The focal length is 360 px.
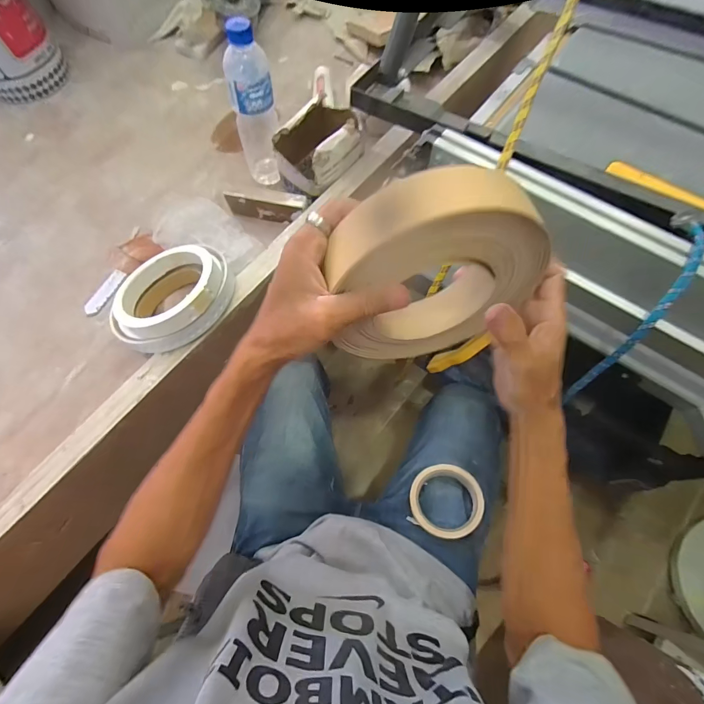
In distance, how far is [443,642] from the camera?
13.80 inches

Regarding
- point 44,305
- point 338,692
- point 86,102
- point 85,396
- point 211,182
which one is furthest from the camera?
point 86,102

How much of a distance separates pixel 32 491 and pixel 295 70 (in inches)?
34.10

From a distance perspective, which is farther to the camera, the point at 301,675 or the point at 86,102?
the point at 86,102

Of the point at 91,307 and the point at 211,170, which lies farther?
the point at 211,170

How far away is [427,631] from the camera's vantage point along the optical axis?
35.7cm

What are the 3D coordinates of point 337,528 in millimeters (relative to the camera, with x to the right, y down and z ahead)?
(-19, 227, 447)

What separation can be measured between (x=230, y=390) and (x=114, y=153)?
0.67 m

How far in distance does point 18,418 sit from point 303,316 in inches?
19.05

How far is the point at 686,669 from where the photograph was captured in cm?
44.5

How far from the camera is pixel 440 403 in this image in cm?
66.4

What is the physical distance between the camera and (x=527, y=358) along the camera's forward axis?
29.1 centimetres

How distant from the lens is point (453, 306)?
307 mm

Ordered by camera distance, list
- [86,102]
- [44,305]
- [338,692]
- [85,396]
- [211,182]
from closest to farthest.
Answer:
[338,692] → [85,396] → [44,305] → [211,182] → [86,102]

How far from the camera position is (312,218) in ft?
0.83

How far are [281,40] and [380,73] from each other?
380mm

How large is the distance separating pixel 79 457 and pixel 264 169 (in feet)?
1.71

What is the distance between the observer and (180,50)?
79.6 cm

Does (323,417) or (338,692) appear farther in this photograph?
(323,417)

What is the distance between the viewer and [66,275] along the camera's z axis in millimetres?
552

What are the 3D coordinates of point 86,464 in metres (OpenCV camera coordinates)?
(-0.324, 0.138, 0.416)

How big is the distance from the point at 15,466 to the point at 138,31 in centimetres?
94.6

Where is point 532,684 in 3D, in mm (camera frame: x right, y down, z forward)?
(139, 258, 268)
